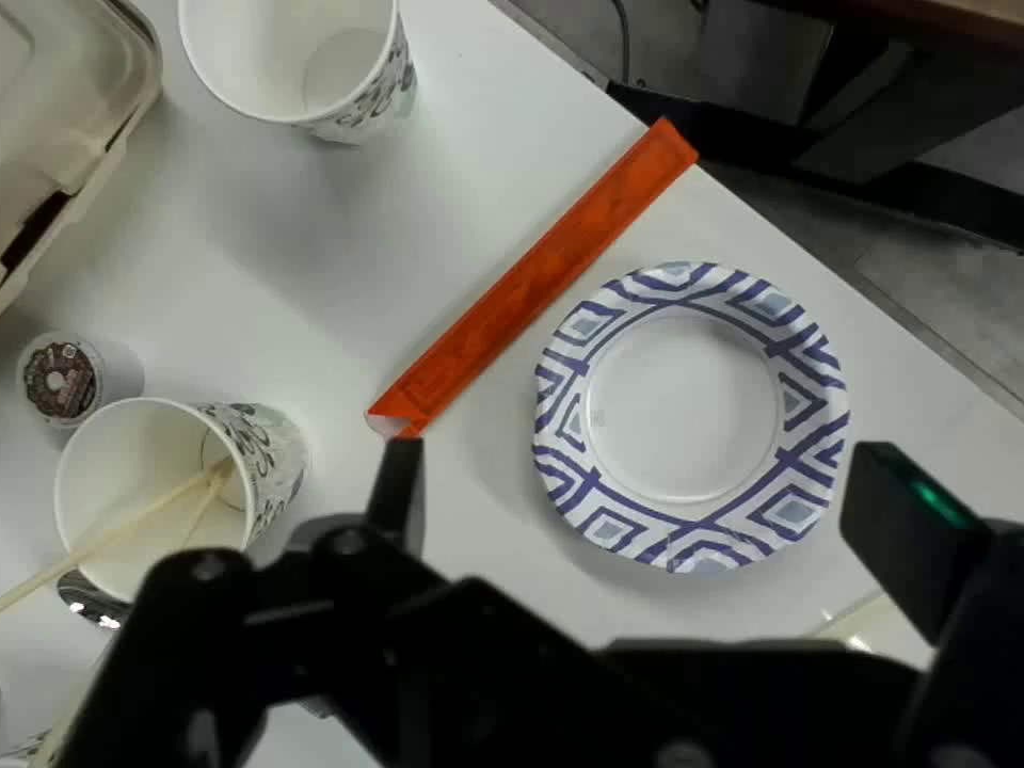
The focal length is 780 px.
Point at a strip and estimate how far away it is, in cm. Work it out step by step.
Position in the image: (538, 275)
Edge pixels: (512, 264), (551, 304)
Size in the image = sqrt((551 - 512)^2 + (304 - 264)^2) = 56 px
Physical size ≈ 3.0 cm
Depth = focal length * physical size / size in the image = 780 * 3.0 / 56 = 41.8 cm
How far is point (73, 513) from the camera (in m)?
0.345
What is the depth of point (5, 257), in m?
0.432
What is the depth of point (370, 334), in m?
0.431
